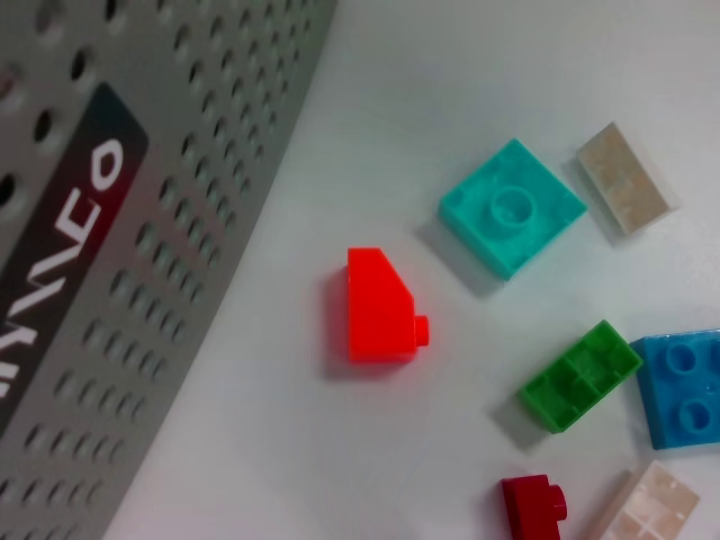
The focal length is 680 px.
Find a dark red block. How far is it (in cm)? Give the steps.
Location: (531, 507)
Endpoints: (508, 512), (566, 504)
Apparent size = √((566 - 508)² + (512 - 504)²) = 59 px
Physical size ≈ 1.5 cm
Distance = focal length · physical size / apparent size = 680 · 1.5 / 59 = 17.3 cm
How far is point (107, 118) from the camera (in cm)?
10.5
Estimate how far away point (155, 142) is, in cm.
12.3
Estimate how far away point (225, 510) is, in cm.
19.1
